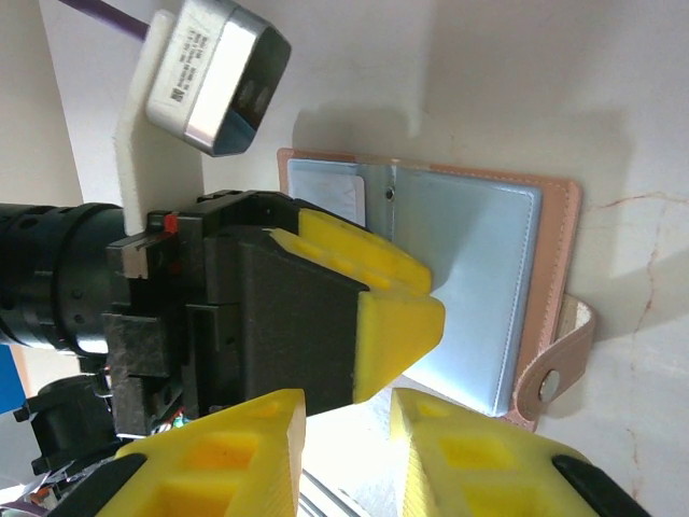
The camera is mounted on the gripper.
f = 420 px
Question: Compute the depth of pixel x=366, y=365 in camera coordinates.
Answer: It's 12.1 centimetres away.

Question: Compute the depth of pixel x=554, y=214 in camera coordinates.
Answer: It's 14.5 centimetres away.

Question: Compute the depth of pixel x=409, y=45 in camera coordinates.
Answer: It's 17.0 centimetres away.

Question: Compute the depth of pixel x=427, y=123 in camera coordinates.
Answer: It's 17.3 centimetres away.

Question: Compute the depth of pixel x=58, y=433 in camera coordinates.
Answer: It's 36.7 centimetres away.

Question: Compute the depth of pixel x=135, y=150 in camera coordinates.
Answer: It's 13.3 centimetres away.

